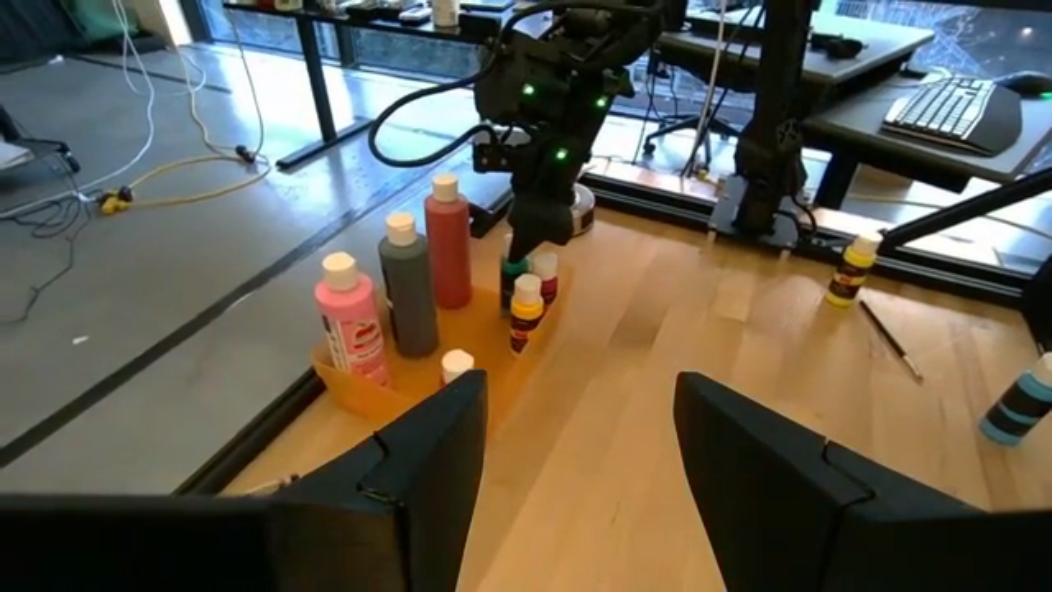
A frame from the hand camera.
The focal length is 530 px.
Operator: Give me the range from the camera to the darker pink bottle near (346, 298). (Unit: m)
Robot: about 0.455m
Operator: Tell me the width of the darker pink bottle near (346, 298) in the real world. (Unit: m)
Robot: about 0.046m
